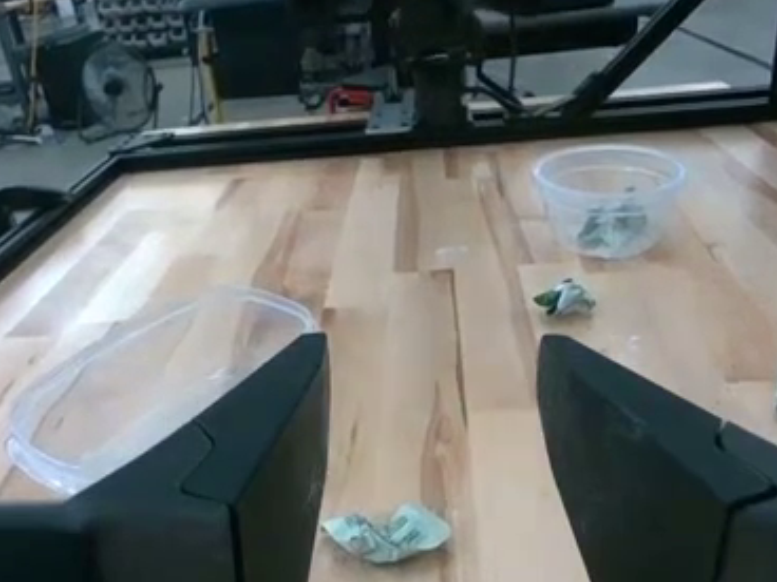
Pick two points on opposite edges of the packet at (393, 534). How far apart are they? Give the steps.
Actual size: about 4.5 cm
Endpoints: (337, 544), (447, 525)
Size in the image = sqrt((447 - 337)^2 + (544 - 525)^2) = 112 px
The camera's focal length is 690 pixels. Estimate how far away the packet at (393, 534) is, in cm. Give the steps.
Depth = focal length * actual size / size in the image = 690 * 4.5 / 112 = 27.7 cm
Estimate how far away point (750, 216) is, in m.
0.452
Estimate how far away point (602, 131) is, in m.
0.662
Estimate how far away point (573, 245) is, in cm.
44.4
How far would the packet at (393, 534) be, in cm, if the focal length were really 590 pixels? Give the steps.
Depth = focal length * actual size / size in the image = 590 * 4.5 / 112 = 23.7 cm
